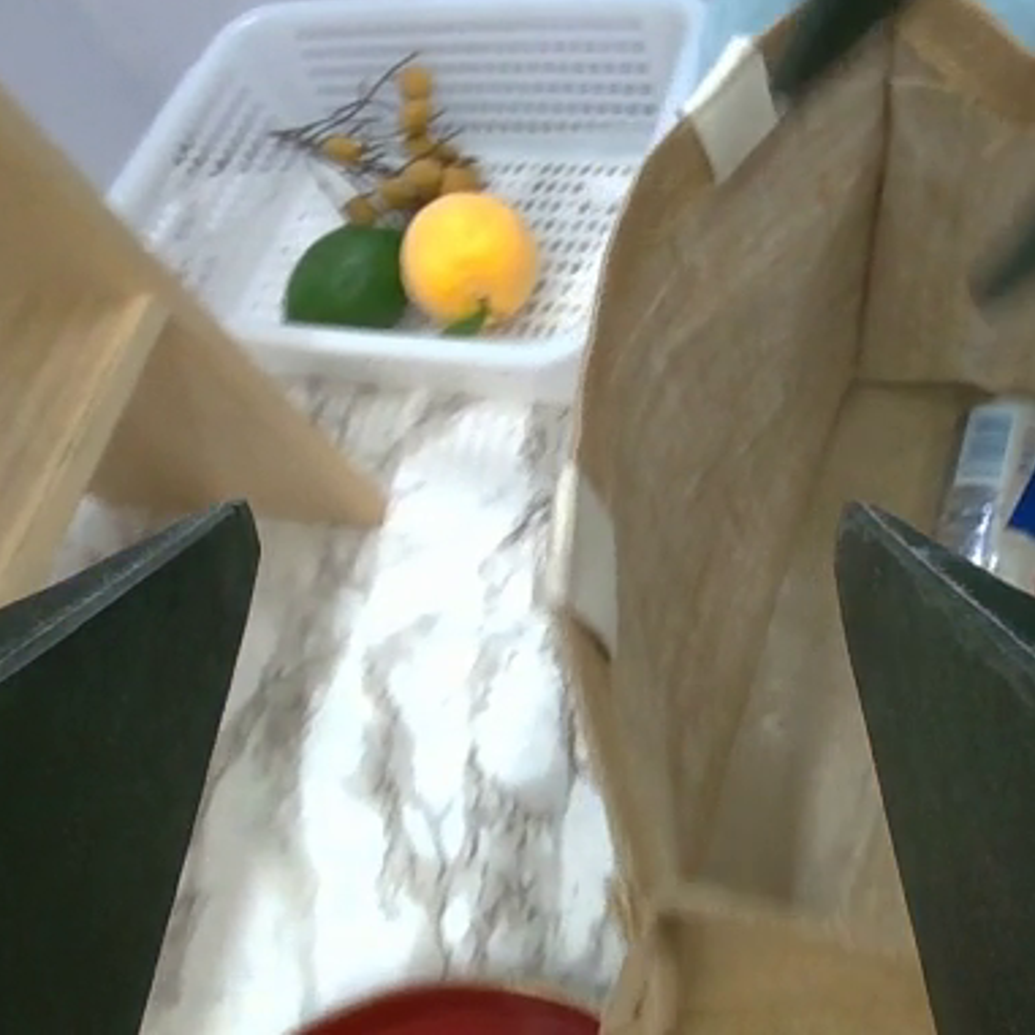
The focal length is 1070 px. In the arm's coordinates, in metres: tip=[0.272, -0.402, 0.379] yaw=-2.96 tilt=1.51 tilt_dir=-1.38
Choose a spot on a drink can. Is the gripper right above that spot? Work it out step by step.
Drink can: pixel (1003, 506)
Going straight down, the gripper lands at: (817, 948)
Error right in the picture ≈ 0.105 m
Error up in the picture ≈ 0.158 m
Picture right, in the arm's axes = (cos(yaw), sin(yaw)) = (cos(-2.96), sin(-2.96)) = (-0.984, -0.181)
Picture up, in the arm's axes = (-sin(yaw), cos(yaw)) = (0.181, -0.984)
Move = error right · picture right + error up · picture up = 0.105 · (-0.984, -0.181) + 0.158 · (0.181, -0.984) = (-0.075, -0.174) m
Target = tip + move = (0.272, -0.402) + (-0.075, -0.174) = (0.197, -0.576) m
Length of the move = √((-0.075)² + (-0.174)²) = 0.189 m
Lined up (within 0.02 m)? 0.189 ≥ 0.02, so no
